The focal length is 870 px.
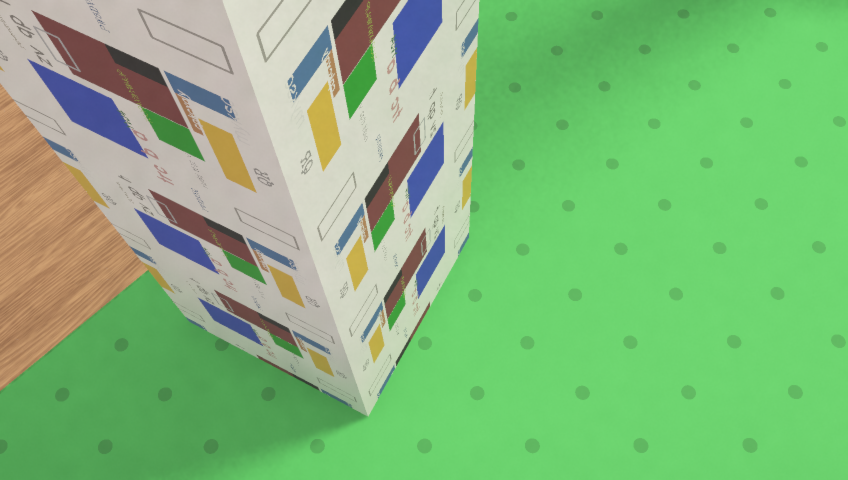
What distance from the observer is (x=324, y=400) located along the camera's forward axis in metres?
0.297

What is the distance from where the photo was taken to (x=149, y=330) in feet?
1.016

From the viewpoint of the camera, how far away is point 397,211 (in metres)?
0.218

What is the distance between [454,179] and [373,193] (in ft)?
0.227

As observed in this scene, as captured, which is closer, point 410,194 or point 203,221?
point 203,221

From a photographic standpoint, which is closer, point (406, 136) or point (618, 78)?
point (406, 136)

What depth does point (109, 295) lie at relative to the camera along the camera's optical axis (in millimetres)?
1246

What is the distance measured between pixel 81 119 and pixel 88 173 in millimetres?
35

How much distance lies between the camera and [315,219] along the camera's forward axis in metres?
0.167

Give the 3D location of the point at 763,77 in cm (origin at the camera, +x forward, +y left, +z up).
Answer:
(34.8, -13.5, 6.5)

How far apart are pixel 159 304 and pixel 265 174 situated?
0.596 feet

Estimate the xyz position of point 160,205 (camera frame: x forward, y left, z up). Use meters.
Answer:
(0.198, 0.060, 0.008)

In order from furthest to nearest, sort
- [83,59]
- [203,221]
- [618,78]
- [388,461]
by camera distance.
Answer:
[618,78] > [388,461] > [203,221] > [83,59]

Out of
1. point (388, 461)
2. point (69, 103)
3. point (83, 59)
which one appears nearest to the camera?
point (83, 59)

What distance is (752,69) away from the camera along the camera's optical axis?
0.350m

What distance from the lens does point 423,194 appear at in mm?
234

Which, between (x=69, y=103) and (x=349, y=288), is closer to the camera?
(x=69, y=103)

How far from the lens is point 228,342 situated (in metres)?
0.306

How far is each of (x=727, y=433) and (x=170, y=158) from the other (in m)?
0.208

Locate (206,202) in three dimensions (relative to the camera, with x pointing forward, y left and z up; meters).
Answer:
(0.179, 0.045, 0.008)

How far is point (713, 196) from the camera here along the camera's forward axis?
12.84 inches

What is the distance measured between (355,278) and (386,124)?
0.145ft

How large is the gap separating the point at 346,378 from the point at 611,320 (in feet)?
0.334
